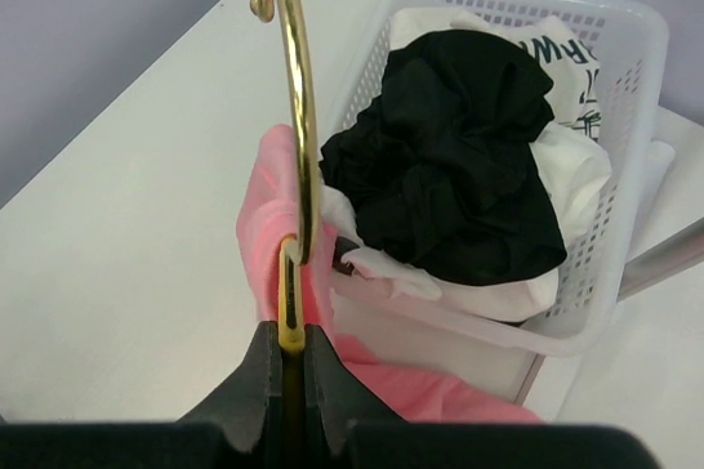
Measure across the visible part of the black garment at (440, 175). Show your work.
Real size ≈ 19.9 cm
Endpoints: (430, 34), (448, 279)
Size in pixels = √((448 − 430)² + (279 − 34)²) = 246 px
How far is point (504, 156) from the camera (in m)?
0.357
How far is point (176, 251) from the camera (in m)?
0.561
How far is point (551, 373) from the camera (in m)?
0.439
